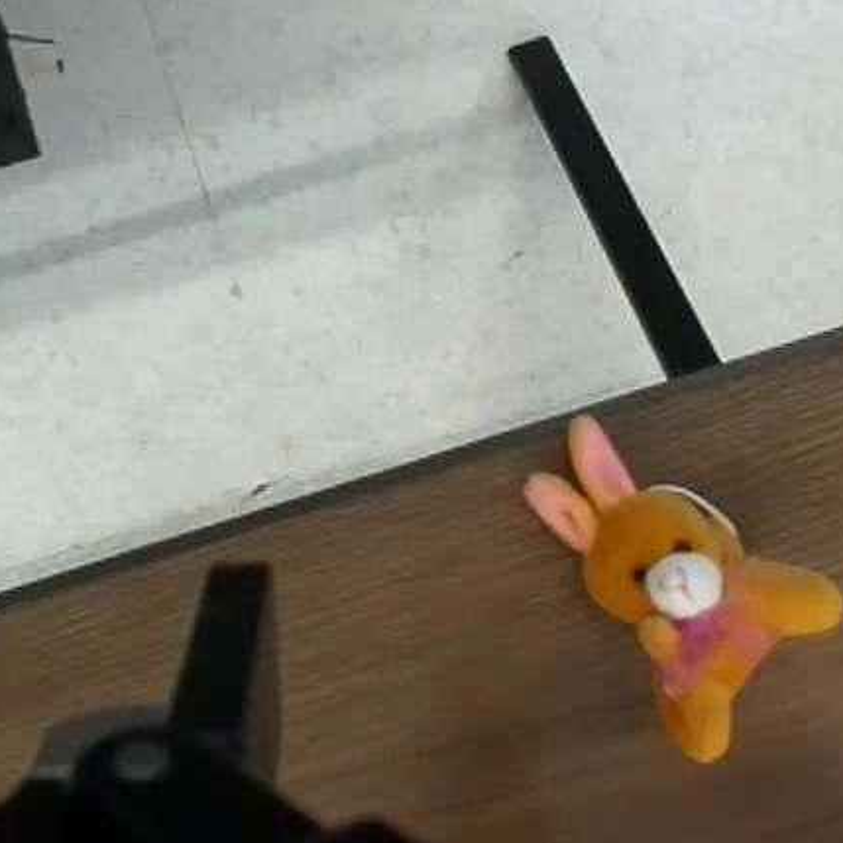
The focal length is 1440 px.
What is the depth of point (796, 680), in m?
0.417
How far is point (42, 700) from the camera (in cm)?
39.8
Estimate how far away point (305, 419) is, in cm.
116.5
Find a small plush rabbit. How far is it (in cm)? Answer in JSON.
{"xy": [714, 604], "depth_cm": 37.1}
